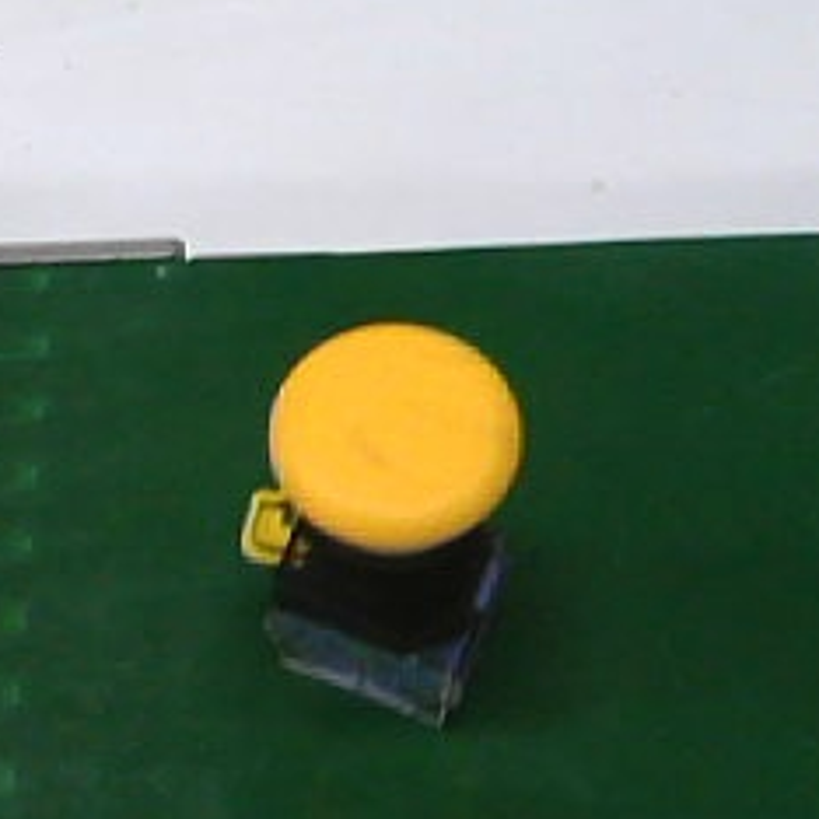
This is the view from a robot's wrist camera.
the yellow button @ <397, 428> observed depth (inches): 10
